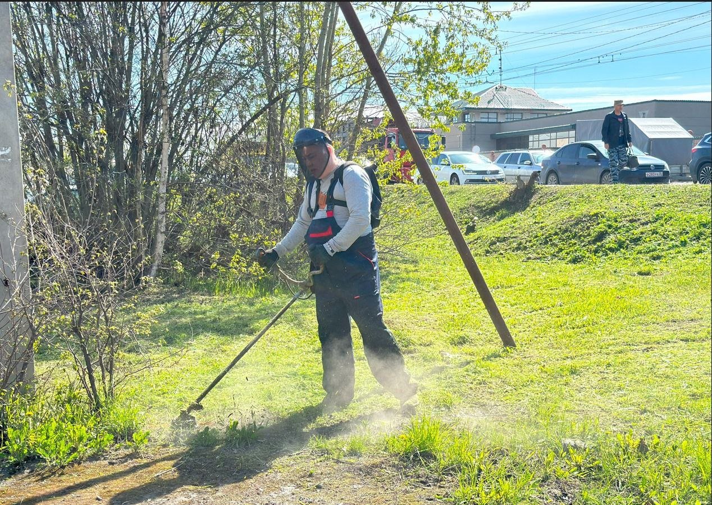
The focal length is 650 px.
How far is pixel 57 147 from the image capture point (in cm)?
875

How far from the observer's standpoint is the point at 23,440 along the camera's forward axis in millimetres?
3869

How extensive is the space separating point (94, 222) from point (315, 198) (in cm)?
338

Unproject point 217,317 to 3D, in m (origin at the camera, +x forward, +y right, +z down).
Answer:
(7.88, -1.68, 0.79)

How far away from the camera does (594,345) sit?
19.5 ft

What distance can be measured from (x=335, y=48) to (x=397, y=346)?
6.46 metres

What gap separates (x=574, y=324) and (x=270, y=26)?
19.7 feet

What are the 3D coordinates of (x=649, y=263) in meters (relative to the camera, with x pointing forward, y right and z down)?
(9.24, 4.16, 0.16)

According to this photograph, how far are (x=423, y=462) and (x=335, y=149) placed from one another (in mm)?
6743

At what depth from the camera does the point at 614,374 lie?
5.13 metres

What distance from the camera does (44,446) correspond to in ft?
12.4

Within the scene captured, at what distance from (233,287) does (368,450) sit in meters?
5.70

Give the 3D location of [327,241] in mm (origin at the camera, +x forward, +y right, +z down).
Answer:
(4445, -197, -73)

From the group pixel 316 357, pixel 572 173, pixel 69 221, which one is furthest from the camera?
pixel 572 173

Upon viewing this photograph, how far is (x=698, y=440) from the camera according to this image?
12.1ft

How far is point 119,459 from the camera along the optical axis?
396 cm

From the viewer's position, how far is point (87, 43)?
8.63m

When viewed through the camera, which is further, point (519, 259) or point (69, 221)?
point (519, 259)

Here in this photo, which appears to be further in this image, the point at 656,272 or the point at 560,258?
the point at 560,258

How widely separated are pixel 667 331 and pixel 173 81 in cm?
698

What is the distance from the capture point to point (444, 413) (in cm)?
458

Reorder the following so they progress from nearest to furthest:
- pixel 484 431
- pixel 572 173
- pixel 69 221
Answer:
pixel 484 431
pixel 69 221
pixel 572 173

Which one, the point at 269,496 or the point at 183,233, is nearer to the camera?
the point at 269,496
